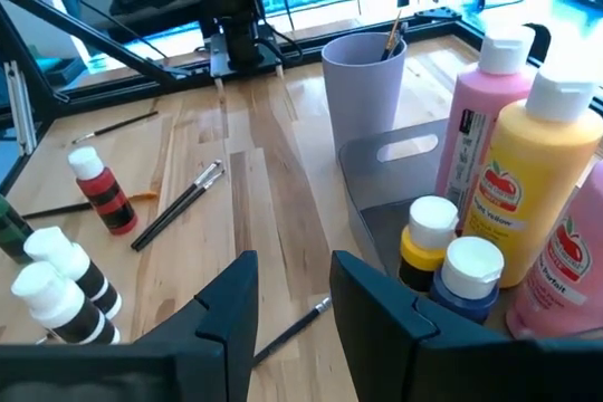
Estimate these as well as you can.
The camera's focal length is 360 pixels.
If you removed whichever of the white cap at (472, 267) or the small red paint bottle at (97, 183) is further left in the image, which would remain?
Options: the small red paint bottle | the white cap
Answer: the white cap
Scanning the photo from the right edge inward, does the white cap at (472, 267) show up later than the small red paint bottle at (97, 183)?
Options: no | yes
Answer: no
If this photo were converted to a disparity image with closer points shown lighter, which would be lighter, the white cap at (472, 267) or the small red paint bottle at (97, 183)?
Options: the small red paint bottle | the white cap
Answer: the white cap
